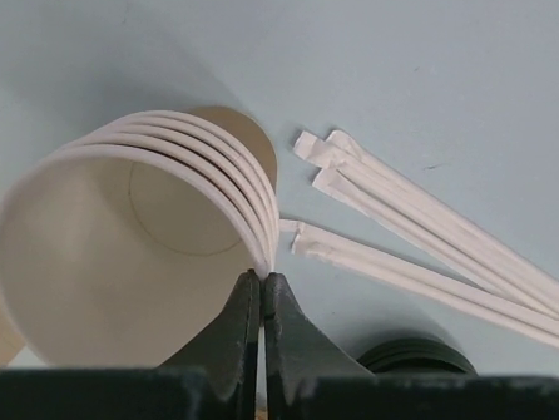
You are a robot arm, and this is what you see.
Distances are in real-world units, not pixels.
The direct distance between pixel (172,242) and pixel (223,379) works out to 14.2cm.
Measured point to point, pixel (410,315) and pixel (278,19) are 19.1cm apart.
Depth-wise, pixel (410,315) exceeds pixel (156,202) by 10.7cm.
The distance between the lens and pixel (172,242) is 20.8cm.
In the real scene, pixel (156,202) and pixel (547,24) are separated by 20.7cm, point to point.
